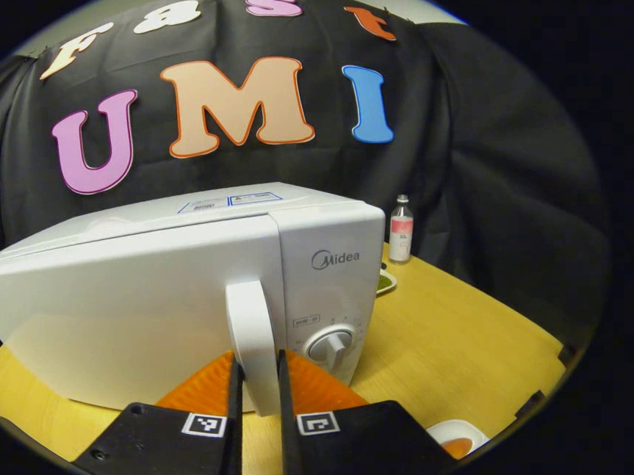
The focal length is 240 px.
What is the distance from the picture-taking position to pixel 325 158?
0.551 metres

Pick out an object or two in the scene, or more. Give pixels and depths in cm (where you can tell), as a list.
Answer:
- wooden table (451, 348)
- white microwave (333, 260): 13.0 cm
- pink label (400, 228): 51.8 cm

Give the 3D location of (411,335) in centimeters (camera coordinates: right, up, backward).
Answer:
(15.4, -16.5, -31.5)

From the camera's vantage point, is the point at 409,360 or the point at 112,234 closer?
the point at 112,234

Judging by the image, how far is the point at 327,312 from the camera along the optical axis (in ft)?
0.465

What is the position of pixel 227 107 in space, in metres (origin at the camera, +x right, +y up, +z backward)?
(-0.179, 0.339, -0.427)

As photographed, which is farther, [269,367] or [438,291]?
[438,291]

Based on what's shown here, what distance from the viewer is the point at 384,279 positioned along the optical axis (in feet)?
1.553

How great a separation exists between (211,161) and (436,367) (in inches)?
23.53

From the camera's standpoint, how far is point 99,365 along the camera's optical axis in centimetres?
9.2

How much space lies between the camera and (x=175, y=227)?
0.108 m

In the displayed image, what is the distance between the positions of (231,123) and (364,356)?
1.831 ft

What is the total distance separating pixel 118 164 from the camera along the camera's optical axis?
37.8 centimetres

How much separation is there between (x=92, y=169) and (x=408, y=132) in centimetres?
87.1

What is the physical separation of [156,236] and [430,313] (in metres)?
0.421

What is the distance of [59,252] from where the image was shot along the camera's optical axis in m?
0.075

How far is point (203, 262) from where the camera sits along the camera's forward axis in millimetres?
102

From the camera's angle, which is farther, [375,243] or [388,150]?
[388,150]
